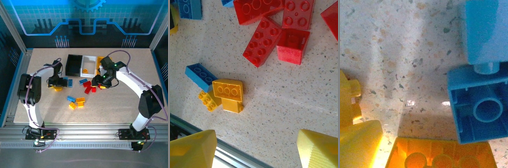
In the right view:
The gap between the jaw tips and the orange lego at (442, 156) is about 0.016m.
